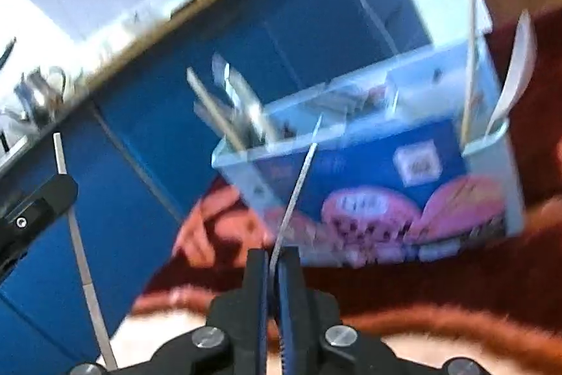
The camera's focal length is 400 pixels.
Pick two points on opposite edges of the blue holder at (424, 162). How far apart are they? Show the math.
Real size ≈ 12.9 cm
Edge pixels: (340, 77), (400, 261)
Apparent size = √((400 - 340)² + (261 - 77)²) = 194 px
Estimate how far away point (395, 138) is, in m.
0.19
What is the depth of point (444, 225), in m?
0.22
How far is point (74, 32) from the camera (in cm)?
113.0
